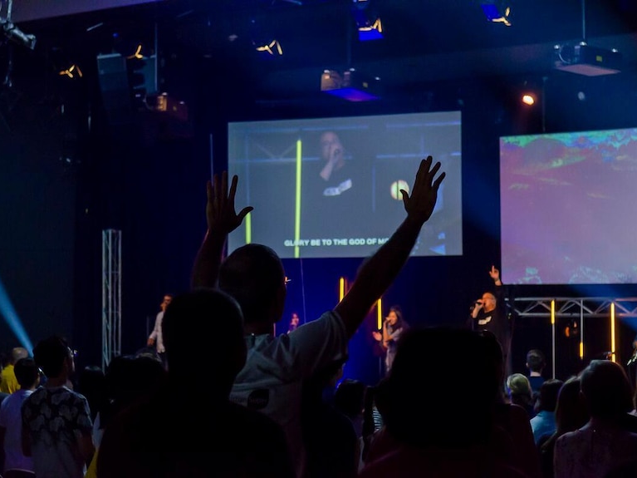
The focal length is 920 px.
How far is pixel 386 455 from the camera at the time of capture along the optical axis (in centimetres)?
149

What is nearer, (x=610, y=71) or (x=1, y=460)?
(x=1, y=460)

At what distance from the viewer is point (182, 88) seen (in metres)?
11.2

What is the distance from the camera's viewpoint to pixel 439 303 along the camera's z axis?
37.9 feet

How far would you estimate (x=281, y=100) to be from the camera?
40.2ft

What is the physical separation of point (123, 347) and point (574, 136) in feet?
20.9

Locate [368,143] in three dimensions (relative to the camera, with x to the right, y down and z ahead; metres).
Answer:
(0.62, -1.18, 11.38)

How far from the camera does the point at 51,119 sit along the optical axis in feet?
37.9

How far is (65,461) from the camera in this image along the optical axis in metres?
3.44

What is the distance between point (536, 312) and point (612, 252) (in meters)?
1.47

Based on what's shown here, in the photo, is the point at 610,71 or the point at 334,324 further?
the point at 610,71

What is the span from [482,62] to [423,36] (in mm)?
974

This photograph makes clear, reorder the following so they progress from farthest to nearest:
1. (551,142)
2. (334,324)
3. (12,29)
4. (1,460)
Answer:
(551,142)
(12,29)
(1,460)
(334,324)

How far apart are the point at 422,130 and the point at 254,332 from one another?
963cm

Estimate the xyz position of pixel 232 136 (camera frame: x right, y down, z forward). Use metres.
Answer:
(-1.12, -1.33, 11.96)

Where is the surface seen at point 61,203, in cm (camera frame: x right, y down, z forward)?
(-325, -45, 1160)

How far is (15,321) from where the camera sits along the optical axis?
11.6 meters

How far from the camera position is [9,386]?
623 centimetres

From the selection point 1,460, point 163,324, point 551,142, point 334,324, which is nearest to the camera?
point 163,324

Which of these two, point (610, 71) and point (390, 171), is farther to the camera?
point (390, 171)

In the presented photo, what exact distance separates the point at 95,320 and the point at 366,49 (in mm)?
4836

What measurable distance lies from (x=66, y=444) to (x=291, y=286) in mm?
8988

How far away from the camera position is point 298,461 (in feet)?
5.85
